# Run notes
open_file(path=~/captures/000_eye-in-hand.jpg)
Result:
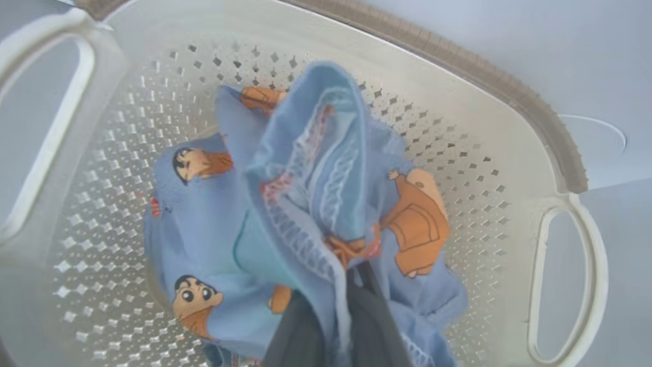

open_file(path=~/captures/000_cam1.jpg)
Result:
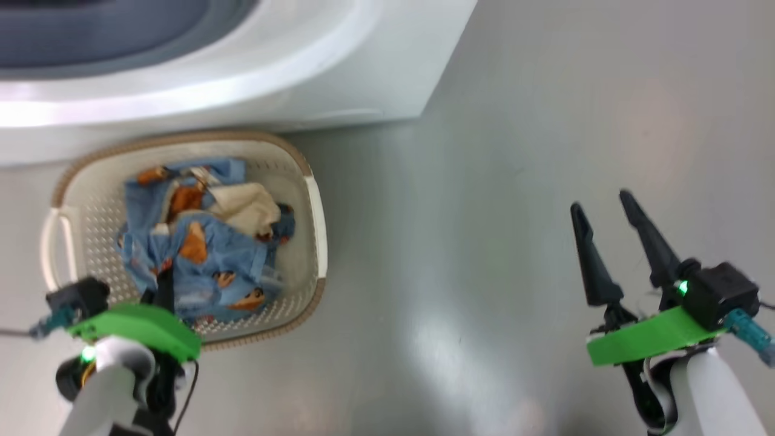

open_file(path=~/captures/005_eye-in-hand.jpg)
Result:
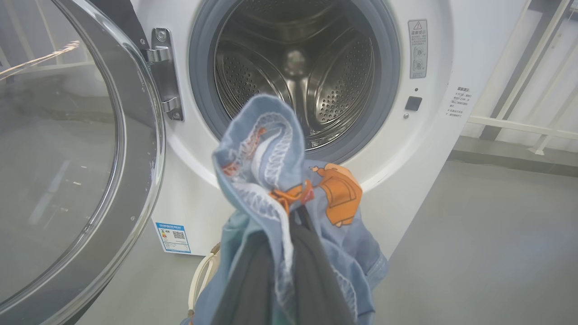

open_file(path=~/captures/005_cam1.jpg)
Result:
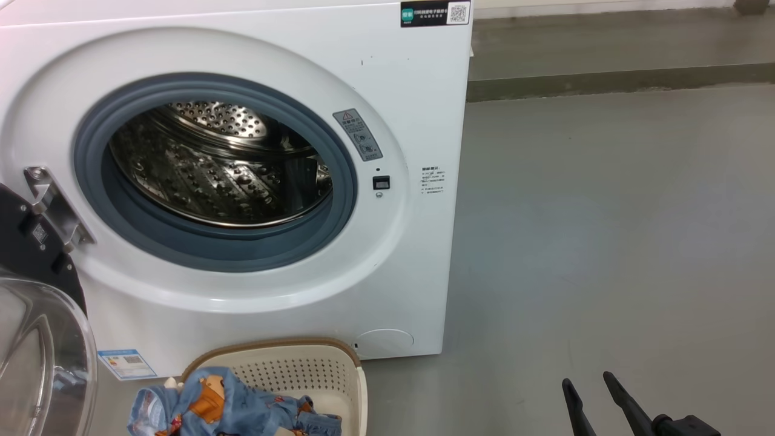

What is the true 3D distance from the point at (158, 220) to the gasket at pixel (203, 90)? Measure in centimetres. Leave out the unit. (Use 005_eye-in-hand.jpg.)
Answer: 32.7
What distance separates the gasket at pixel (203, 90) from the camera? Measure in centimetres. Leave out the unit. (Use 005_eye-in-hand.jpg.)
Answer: 34.5
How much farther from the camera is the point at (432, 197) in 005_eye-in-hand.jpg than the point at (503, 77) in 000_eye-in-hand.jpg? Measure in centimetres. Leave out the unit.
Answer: 69.9
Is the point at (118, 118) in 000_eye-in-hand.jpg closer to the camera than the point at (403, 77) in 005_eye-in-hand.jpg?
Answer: yes
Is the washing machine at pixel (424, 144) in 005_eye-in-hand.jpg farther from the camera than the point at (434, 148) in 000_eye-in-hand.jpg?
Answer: yes
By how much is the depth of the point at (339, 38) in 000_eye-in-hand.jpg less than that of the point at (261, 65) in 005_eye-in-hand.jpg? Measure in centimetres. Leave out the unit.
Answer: 19.2
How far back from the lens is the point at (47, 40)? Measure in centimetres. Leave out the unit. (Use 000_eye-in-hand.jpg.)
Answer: 13.2
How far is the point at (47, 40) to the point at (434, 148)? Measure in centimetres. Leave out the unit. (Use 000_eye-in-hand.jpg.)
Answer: 22.9
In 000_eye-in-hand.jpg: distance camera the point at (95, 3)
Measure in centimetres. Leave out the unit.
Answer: 14.1
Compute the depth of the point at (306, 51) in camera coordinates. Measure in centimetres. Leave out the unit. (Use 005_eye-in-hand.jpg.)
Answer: 35.0
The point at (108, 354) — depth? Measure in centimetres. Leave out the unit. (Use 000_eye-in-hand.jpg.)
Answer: 16.1
